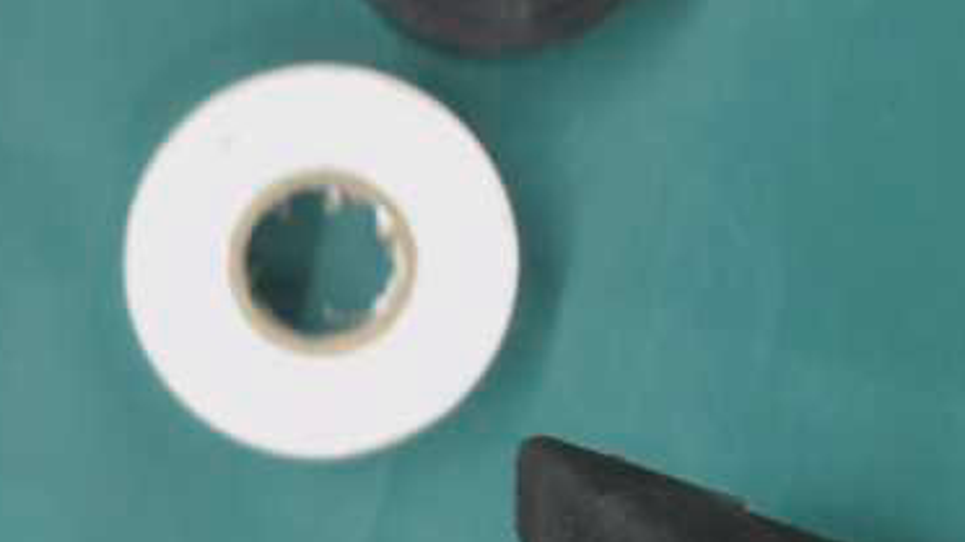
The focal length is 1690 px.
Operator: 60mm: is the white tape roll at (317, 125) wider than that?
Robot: yes
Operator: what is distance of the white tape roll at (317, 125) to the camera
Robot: 31.6cm
